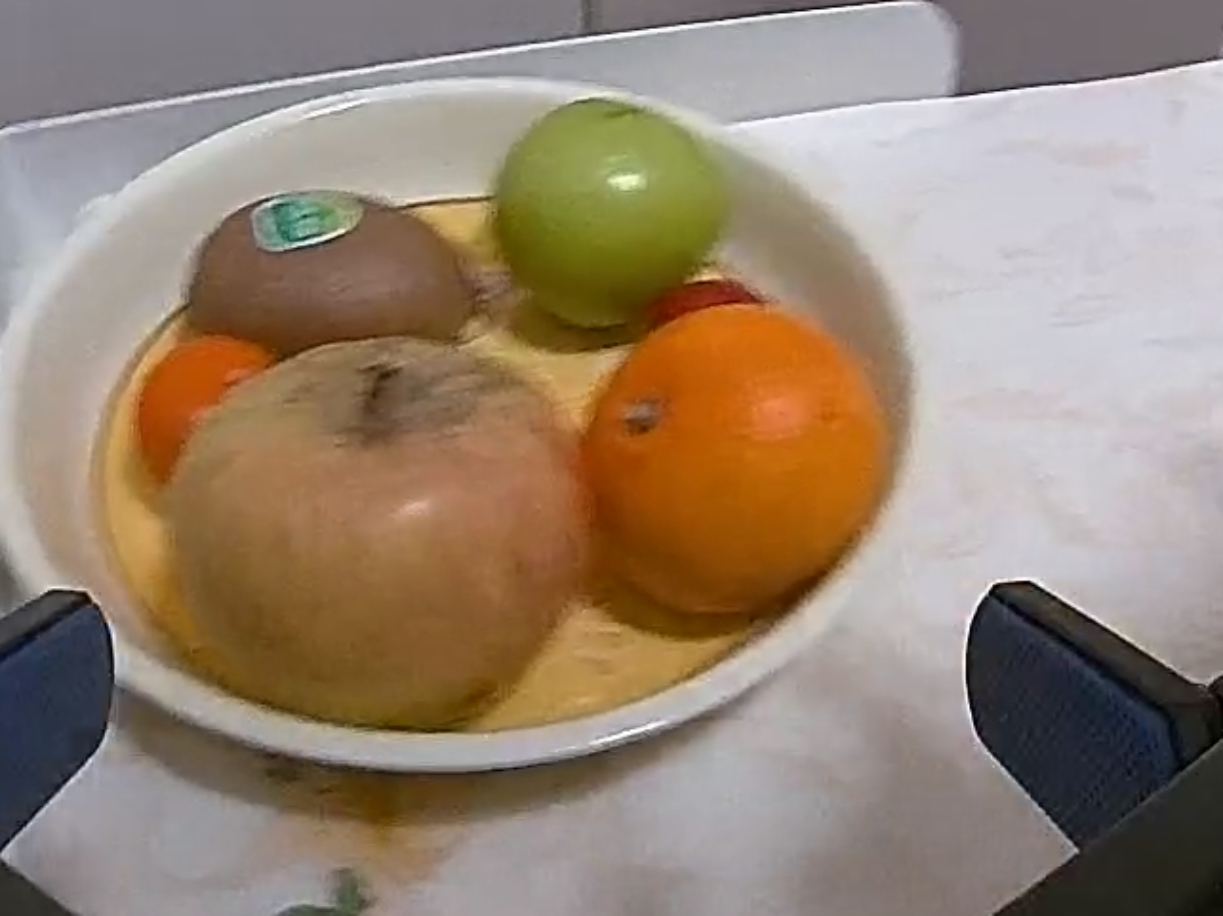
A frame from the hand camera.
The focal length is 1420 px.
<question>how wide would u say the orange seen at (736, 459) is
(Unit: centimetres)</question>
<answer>Maybe 6.2 centimetres.</answer>
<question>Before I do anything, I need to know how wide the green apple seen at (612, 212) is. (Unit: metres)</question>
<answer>That'd be about 0.051 metres.</answer>
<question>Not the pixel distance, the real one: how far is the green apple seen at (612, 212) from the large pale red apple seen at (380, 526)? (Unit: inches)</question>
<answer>approx 4.4 inches</answer>
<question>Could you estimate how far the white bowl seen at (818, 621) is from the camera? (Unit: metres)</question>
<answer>It's roughly 0.237 metres from the lens.</answer>
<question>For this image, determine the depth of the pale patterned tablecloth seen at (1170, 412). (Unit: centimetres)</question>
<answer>I'd estimate 31.5 centimetres.</answer>
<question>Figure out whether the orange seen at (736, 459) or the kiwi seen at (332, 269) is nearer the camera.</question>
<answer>Pretty sure it's the orange.</answer>
